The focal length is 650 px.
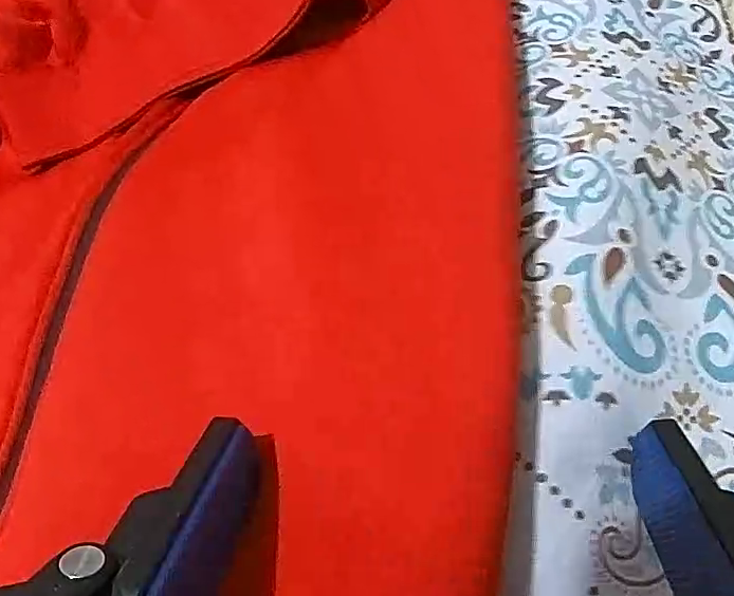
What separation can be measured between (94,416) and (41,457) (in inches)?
0.80

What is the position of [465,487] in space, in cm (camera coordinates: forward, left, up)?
(10.2, -1.6, -3.1)

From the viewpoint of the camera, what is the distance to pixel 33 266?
223mm

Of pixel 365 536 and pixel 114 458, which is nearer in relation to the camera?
pixel 365 536

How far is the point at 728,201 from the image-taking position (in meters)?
0.15

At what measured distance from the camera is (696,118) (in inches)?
6.29

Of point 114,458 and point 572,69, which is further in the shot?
point 572,69

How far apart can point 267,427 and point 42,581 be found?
2.23 inches

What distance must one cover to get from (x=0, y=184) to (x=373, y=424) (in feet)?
0.84

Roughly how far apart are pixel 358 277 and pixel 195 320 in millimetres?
42

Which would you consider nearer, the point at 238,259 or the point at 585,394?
the point at 585,394

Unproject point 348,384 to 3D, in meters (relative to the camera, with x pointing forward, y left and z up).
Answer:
(0.120, 0.004, -0.016)

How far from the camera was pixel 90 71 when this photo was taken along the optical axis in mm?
286

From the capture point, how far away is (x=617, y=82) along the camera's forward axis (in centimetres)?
15.7

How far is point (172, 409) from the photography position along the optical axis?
0.445 feet

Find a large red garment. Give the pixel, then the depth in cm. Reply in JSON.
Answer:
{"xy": [265, 226], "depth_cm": 15.9}

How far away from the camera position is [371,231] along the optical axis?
5.63 inches

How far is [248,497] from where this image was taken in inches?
4.17

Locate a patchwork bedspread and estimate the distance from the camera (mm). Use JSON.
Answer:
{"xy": [666, 161], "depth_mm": 148}
